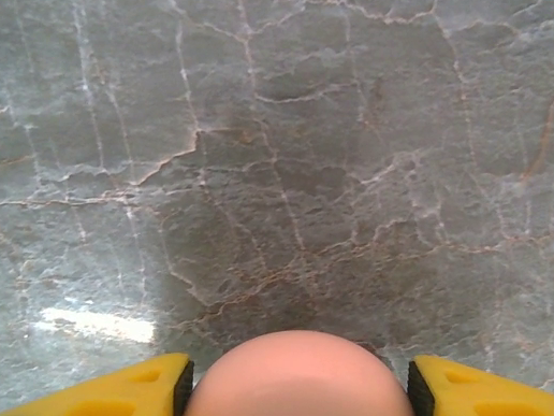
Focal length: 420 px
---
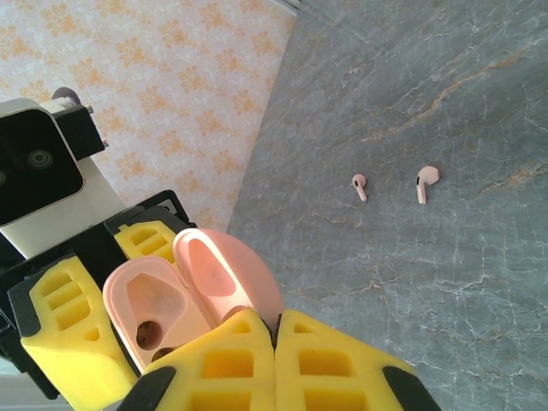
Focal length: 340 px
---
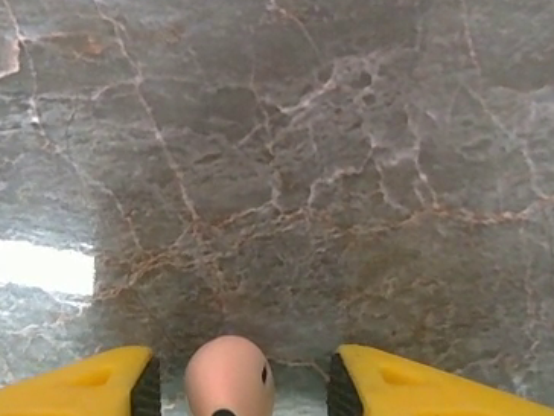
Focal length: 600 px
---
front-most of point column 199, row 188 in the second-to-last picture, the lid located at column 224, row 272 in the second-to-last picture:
lid located at column 224, row 272 in the second-to-last picture
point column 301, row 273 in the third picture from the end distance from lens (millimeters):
101
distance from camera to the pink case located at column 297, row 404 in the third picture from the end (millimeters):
72
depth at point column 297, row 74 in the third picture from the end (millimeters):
92
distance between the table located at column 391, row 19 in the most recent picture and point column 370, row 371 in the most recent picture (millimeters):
47
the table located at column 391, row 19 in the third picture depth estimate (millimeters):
77
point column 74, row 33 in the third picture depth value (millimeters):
80
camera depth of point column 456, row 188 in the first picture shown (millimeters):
96
